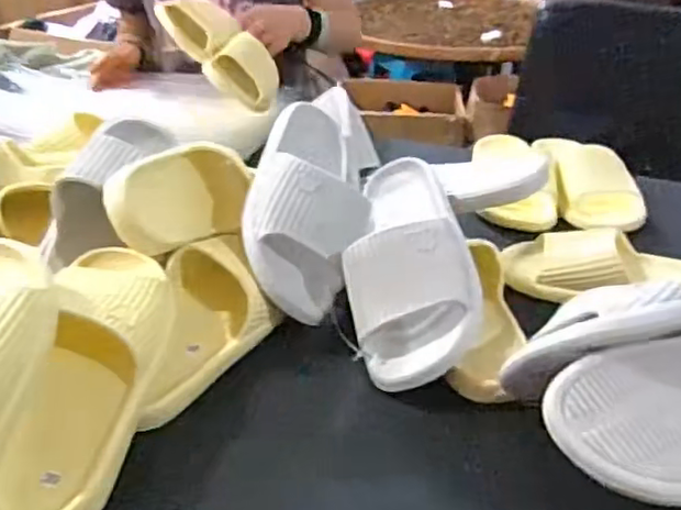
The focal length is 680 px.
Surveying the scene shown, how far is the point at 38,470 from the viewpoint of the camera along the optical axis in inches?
17.73

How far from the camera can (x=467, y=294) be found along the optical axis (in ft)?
1.86

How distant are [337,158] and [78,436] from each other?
0.40 metres

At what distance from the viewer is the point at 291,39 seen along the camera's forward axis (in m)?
1.12

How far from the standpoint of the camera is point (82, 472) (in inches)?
18.41

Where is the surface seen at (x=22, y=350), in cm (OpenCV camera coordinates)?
(-21.4, 6.4, 45.7)

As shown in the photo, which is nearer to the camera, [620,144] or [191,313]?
[191,313]

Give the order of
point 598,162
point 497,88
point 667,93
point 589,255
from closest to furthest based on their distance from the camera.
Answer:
point 589,255, point 598,162, point 667,93, point 497,88

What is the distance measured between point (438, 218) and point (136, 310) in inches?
10.99

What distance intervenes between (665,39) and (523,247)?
837 mm

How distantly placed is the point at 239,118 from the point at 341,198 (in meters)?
0.40

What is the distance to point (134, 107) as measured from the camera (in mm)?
1016

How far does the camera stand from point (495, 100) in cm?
262.4

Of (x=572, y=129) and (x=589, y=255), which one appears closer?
(x=589, y=255)

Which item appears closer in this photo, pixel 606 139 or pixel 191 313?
pixel 191 313

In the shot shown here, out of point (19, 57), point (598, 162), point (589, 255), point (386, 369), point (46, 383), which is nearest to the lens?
point (46, 383)

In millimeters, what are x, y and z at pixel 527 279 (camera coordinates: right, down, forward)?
(190, 25, 689)

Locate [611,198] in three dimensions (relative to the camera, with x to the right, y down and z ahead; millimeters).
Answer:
(341, -71, 855)

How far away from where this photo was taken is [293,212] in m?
0.62

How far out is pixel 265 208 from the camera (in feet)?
2.04

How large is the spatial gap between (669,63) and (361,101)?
5.473ft

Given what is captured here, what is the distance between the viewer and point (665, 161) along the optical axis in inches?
54.98

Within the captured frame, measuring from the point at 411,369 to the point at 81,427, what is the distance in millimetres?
256
